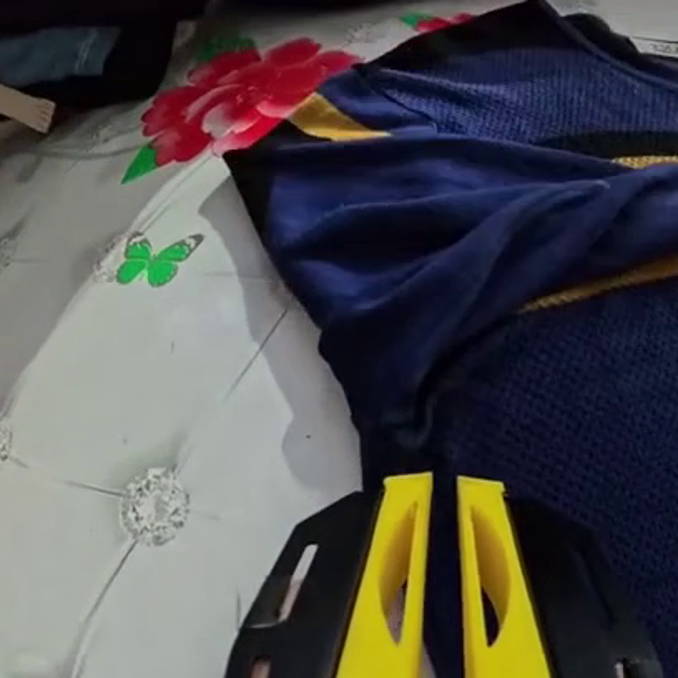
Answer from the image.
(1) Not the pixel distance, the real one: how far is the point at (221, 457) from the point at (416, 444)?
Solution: About 8.6 cm, straight-line.
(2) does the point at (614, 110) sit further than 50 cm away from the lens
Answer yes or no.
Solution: No.
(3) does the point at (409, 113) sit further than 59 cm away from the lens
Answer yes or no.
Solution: No.
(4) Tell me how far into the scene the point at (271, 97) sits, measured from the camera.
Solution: The depth is 31.3 cm.
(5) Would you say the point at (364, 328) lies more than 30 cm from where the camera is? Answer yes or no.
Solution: No.
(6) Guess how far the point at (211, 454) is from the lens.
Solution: Somewhere near 20.2 cm.
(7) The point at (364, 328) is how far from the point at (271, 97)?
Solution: Roughly 20.8 cm.
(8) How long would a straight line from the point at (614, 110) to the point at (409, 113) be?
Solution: Somewhere around 13.1 cm.
